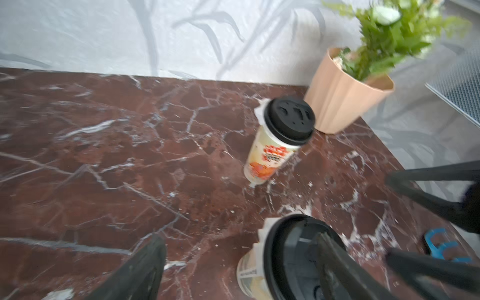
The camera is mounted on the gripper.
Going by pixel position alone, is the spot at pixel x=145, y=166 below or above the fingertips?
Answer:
Above
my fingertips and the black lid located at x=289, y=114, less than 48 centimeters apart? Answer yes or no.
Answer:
Yes
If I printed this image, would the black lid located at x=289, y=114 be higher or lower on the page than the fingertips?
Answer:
Higher
